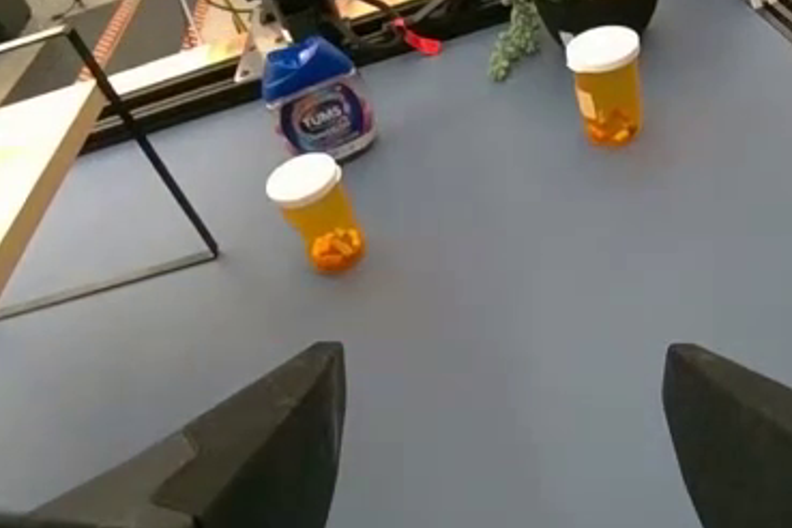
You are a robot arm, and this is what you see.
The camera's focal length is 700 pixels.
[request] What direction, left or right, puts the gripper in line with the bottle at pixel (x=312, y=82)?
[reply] Left
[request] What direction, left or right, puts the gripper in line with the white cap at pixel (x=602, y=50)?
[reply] Right
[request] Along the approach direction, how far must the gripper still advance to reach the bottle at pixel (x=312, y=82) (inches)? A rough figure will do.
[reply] 16 inches
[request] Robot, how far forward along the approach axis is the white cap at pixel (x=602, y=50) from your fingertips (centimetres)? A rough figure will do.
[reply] 36 centimetres
